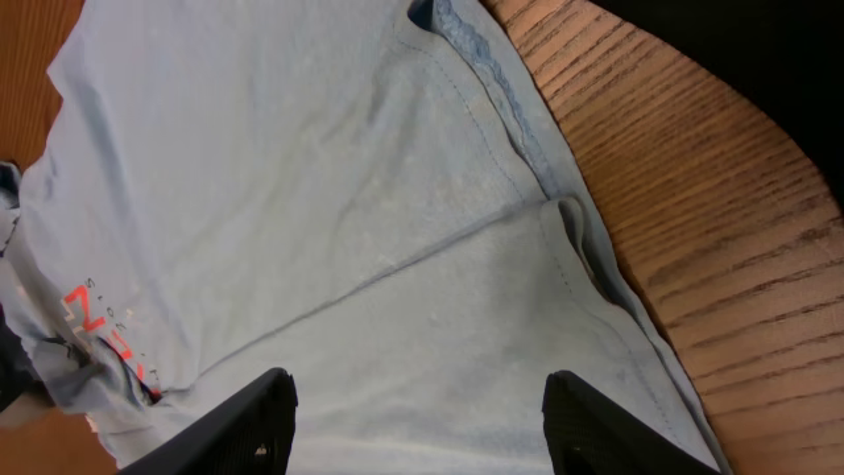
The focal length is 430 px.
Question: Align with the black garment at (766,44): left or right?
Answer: right

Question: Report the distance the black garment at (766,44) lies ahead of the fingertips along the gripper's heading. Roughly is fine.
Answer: approximately 5 centimetres

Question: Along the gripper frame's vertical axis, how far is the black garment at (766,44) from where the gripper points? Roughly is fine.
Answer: 7 centimetres up

